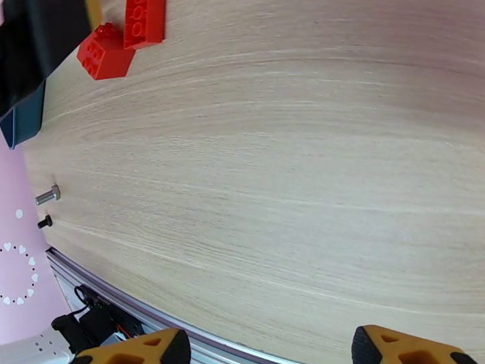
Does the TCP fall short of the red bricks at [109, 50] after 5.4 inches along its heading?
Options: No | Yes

Yes

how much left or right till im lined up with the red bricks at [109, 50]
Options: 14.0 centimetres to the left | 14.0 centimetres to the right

14.0 centimetres to the left

